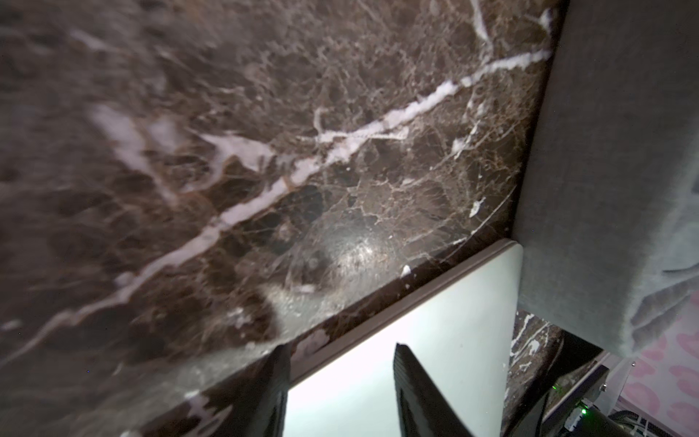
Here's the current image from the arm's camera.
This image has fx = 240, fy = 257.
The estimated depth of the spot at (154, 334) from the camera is 8.1cm.
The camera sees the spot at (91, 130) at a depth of 6.0cm.
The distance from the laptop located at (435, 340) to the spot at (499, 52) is 14.1cm.
